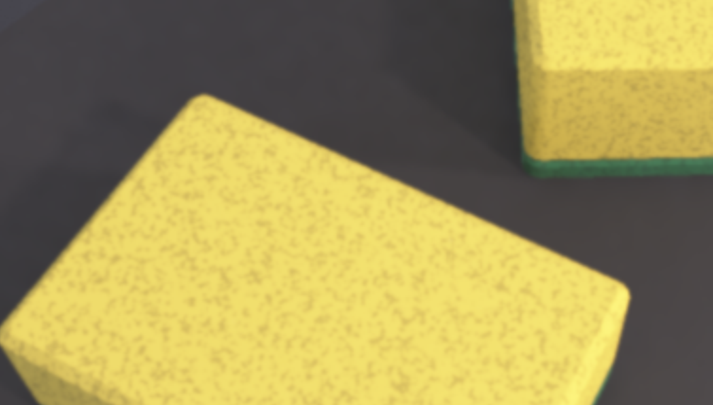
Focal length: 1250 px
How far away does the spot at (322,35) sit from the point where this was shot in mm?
Roughly 299 mm
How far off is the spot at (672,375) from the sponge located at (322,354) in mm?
Roughly 75 mm
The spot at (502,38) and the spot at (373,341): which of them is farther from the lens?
The spot at (502,38)
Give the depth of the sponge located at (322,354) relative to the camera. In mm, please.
Roughly 217 mm
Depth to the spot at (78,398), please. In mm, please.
Roughly 226 mm
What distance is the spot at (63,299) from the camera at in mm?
Roughly 226 mm
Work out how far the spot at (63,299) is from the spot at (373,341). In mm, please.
Roughly 54 mm
